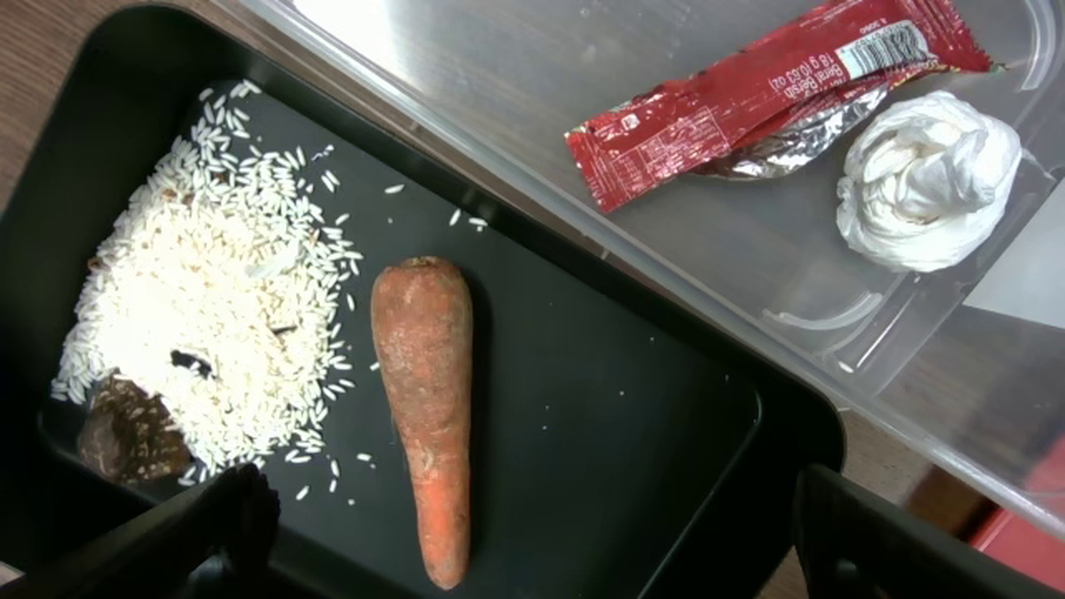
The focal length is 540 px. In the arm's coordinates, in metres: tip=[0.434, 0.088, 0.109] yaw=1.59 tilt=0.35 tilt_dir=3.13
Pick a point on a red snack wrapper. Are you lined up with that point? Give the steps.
Red snack wrapper: at (862, 44)
Where the gripper would land: (527, 358)
Offset right in the picture ≈ 0.106 m
Offset up in the picture ≈ 0.109 m
Picture right, in the arm's axes = (cos(yaw), sin(yaw)) = (cos(1.59), sin(1.59)) = (-0.019, 1.000)
Picture up, in the arm's axes = (-sin(yaw), cos(yaw)) = (-1.000, -0.019)
Move = offset right × picture right + offset up × picture up = 0.106 × (-0.019, 1.000) + 0.109 × (-1.000, -0.019) = (-0.111, 0.104) m
New position = tip + move = (0.434, 0.088) + (-0.111, 0.104) = (0.323, 0.192) m
Length of the move = √((-0.111)² + 0.104²) = 0.152 m
Lined up (within 0.02 m)? 0.152 ≥ 0.02, so no
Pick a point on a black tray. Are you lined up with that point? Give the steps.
Black tray: at (626, 493)
Where the gripper would land: (527, 358)
Offset right in the picture ≈ 0.040 m
Offset up in the picture ≈ -0.056 m
Picture right, in the arm's axes = (cos(yaw), sin(yaw)) = (cos(1.59), sin(1.59)) = (-0.019, 1.000)
Picture up, in the arm's axes = (-sin(yaw), cos(yaw)) = (-1.000, -0.019)
Move = offset right × picture right + offset up × picture up = 0.040 × (-0.019, 1.000) + (-0.056) × (-1.000, -0.019) = (0.055, 0.041) m
New position = tip + move = (0.434, 0.088) + (0.055, 0.041) = (0.489, 0.129) m
Length of the move = √(0.055² + 0.041²) = 0.069 m
Lined up (within 0.02 m)? 0.069 ≥ 0.02, so no
